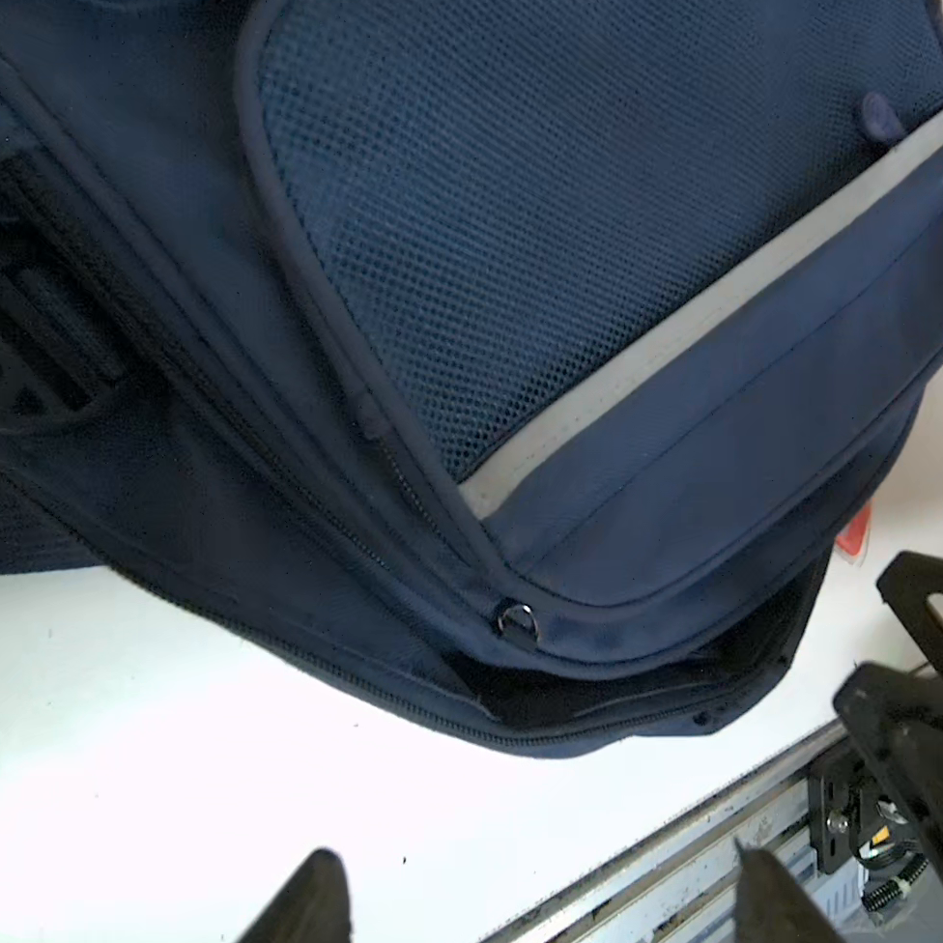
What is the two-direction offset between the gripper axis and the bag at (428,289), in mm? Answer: To center the bag at (428,289) on the tool axis, the gripper moves 23 mm to the left and 67 mm up.
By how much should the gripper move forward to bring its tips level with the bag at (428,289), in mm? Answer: 79 mm ahead.
